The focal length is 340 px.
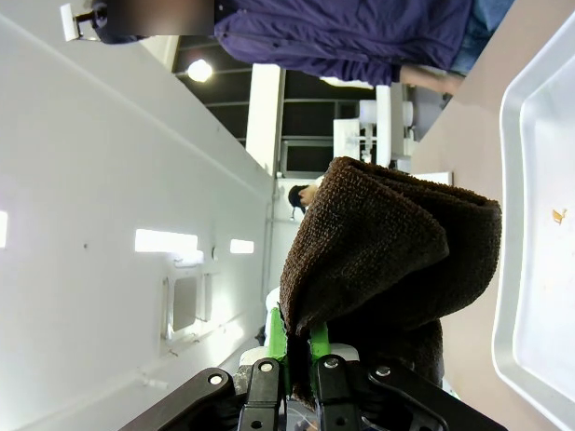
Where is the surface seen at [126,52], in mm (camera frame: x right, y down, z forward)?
(-1180, -1207, 2119)

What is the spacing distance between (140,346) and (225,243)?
6.466ft

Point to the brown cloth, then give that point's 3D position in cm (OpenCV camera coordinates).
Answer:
(390, 248), at (3.3, 1.0, 10.6)

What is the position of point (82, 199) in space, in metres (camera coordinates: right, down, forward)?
(-1.251, -0.105, 1.827)

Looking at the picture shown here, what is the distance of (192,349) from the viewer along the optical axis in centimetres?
321.6

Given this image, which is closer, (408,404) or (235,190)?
(408,404)

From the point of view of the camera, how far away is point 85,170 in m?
1.84

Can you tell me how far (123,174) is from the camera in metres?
2.23

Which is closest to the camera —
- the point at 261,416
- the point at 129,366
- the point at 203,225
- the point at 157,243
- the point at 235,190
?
the point at 261,416

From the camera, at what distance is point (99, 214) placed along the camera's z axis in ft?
6.49

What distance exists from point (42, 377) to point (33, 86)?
62.16 inches

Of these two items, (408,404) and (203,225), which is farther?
(203,225)

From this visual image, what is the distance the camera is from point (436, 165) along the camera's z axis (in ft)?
2.67

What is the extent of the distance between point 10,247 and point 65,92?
36.87 inches

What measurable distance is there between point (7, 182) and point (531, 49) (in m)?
1.91

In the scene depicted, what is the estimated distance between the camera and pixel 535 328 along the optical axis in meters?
0.30

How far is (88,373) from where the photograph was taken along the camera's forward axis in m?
1.75

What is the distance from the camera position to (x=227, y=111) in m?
6.42
